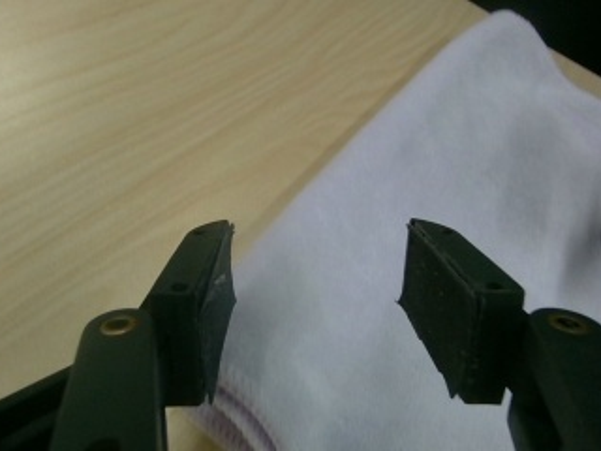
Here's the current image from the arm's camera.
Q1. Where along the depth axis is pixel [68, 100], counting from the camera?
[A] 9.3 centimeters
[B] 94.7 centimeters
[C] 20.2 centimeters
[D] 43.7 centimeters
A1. C

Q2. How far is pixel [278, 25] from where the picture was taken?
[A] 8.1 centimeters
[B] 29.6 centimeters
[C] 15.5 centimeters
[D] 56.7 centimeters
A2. B

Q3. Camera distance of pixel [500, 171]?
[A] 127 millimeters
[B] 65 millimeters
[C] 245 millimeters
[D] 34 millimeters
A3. C

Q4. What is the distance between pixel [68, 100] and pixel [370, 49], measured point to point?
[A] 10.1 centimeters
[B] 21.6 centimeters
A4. B

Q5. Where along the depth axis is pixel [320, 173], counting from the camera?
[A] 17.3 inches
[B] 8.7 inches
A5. B

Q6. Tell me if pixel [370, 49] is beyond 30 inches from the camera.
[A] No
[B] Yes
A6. A

